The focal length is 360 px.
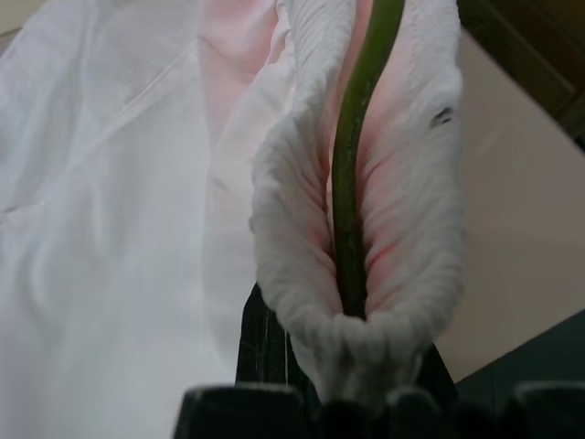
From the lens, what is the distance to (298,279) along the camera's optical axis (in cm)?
8.2

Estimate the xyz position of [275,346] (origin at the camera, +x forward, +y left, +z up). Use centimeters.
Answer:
(6.9, 0.2, -2.5)

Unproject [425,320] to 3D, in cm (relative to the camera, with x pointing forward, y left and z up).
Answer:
(7.8, -3.0, -2.2)

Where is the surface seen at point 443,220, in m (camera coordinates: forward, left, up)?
(0.085, -0.037, -0.001)

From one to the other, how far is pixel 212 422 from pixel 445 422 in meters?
0.032

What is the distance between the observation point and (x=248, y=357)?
0.070m

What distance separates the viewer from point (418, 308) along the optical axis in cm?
8.0

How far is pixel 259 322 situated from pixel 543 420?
1.92 inches

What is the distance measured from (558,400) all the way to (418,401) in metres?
0.018

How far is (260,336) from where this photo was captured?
70 millimetres

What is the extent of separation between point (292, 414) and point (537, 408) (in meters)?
0.032

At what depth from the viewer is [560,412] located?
1.79 inches

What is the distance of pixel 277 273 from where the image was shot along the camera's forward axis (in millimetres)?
81

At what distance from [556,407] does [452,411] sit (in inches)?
0.49

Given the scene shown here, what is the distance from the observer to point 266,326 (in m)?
0.073

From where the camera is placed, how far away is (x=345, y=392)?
71mm

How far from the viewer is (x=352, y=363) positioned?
2.88 inches

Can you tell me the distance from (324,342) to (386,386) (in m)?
0.014
